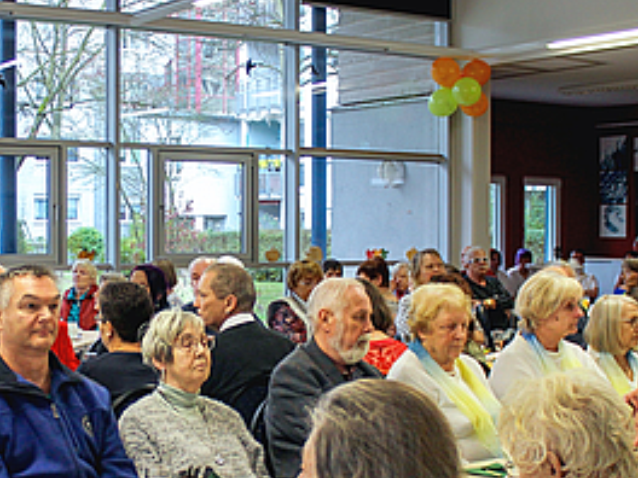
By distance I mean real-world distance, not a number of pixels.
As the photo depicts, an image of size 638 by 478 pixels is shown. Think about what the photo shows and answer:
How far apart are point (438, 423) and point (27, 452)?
1.96m

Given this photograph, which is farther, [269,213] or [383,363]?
[269,213]

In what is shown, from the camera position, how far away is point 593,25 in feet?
41.8

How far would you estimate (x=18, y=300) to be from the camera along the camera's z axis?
3.44 metres

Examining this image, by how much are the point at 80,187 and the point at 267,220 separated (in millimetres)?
2428

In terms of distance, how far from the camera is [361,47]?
12712mm

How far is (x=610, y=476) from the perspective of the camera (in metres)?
2.13

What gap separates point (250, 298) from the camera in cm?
560

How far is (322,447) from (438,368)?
2.81 meters

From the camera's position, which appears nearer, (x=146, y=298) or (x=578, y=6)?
(x=146, y=298)

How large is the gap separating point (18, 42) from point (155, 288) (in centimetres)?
354

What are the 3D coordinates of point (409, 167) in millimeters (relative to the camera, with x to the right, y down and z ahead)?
(1102, -875, 14208)

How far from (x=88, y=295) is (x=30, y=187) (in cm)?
198

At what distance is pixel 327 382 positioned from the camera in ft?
13.5

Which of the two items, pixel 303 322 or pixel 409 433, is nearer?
pixel 409 433

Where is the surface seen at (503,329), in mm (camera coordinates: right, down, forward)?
(1709, 856, 10677)

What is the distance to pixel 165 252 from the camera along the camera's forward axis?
11.6 meters

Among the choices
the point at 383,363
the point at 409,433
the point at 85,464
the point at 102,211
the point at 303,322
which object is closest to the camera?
the point at 409,433

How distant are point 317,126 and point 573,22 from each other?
2.98m

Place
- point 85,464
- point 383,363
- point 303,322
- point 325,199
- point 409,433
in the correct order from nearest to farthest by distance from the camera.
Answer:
point 409,433, point 85,464, point 383,363, point 303,322, point 325,199

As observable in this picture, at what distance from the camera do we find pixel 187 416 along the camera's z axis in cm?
368

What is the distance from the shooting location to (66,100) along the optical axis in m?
10.8

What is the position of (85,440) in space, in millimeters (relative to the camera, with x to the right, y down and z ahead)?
(-746, 647, 3485)
